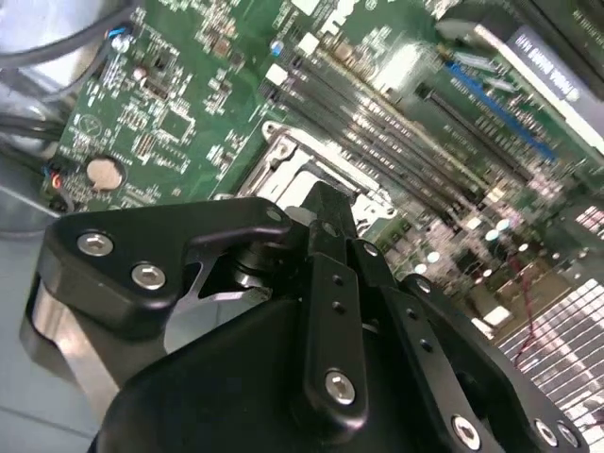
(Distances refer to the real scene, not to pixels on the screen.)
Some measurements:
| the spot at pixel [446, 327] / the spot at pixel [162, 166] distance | 18.7 cm |
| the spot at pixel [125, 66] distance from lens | 20.0 cm |
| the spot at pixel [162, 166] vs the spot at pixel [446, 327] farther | the spot at pixel [162, 166] |
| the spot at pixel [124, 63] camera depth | 19.9 cm |
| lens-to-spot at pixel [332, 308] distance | 8.5 cm |
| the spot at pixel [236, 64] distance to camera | 20.1 cm |
